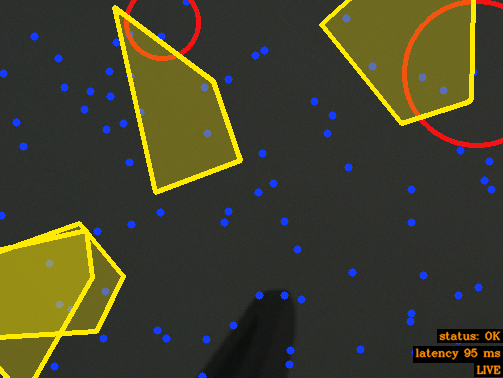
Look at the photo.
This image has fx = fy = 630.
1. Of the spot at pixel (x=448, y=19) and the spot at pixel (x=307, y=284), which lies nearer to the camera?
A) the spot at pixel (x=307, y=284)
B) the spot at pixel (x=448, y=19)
B)
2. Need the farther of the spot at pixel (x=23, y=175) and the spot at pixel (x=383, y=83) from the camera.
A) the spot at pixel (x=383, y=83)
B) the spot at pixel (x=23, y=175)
B)
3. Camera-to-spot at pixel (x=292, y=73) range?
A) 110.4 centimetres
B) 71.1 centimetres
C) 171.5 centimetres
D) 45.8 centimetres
D)
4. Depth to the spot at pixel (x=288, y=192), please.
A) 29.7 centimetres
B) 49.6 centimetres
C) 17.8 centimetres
B)
